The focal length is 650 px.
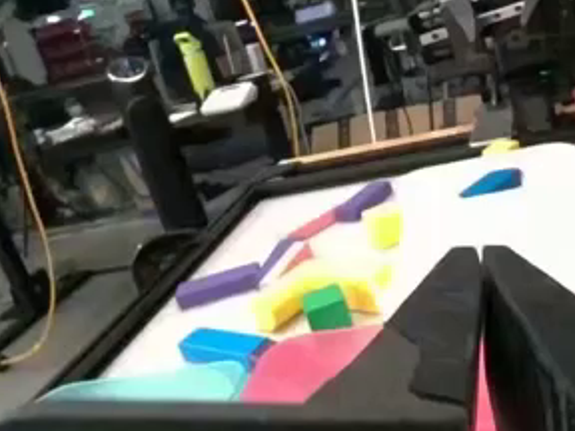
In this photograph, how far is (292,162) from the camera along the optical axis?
942mm

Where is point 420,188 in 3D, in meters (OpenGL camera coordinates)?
(0.146, 0.029, -0.695)

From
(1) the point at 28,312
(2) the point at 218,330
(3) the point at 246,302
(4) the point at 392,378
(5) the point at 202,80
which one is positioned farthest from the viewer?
(1) the point at 28,312

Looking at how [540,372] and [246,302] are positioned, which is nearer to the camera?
[540,372]

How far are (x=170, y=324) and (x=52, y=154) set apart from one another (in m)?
2.45

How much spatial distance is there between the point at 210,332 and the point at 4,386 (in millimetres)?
2471

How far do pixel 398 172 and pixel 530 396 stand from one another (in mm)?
727

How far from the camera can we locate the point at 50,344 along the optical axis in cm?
294.1

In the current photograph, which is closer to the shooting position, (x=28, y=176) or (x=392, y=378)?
(x=392, y=378)

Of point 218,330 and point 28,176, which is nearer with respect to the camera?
point 218,330

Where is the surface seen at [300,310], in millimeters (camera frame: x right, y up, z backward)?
(13, -75, -527)

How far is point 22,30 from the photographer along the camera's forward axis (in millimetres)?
3538

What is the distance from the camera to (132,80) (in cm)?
219.7

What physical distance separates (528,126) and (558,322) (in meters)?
0.69

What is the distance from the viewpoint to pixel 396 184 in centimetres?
72.6

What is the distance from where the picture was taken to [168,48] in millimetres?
2950

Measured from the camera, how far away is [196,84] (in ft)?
8.65

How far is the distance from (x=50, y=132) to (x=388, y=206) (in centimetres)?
258.8

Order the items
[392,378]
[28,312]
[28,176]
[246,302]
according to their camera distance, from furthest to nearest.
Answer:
[28,312]
[28,176]
[246,302]
[392,378]

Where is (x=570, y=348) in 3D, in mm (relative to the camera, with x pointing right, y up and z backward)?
(30, -14, -67)

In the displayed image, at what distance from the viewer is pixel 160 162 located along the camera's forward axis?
2.06 metres

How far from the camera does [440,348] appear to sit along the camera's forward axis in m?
0.07
